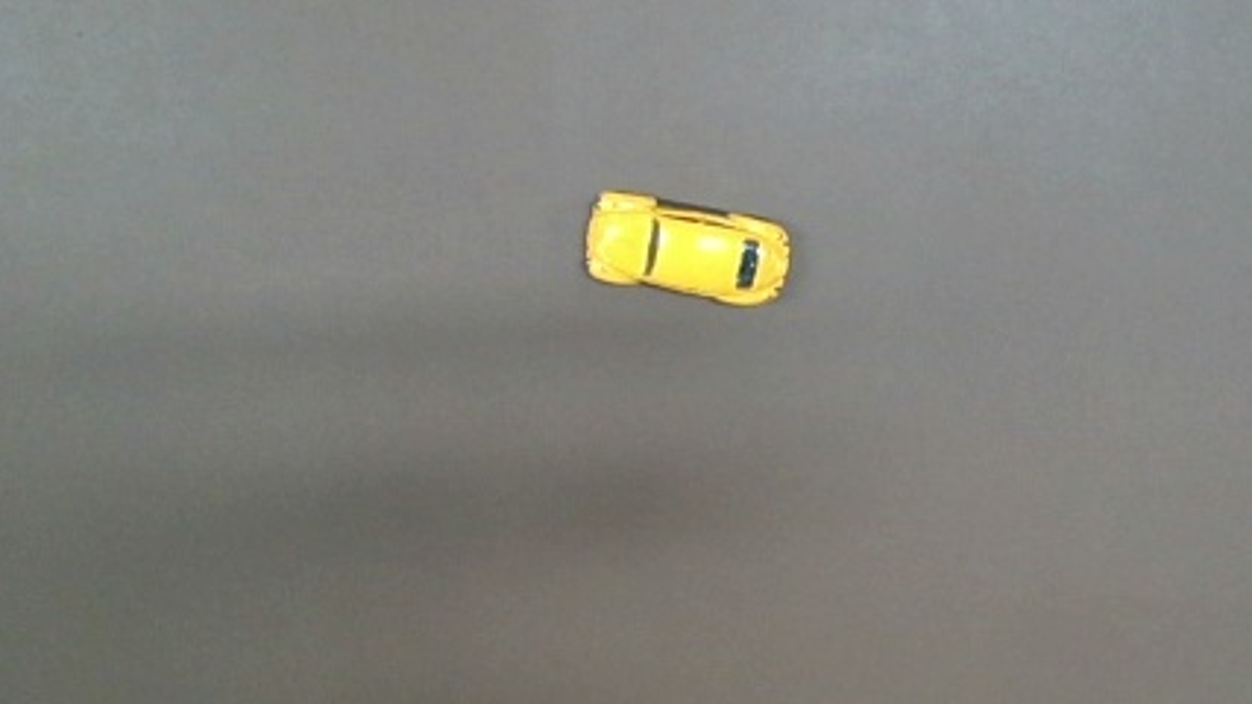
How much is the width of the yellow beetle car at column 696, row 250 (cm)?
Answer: I'd put it at 4.5 cm.
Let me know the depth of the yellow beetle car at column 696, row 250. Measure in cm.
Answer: Maybe 57.4 cm.
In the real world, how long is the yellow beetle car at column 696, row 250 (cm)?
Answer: It comes to about 10.3 cm.
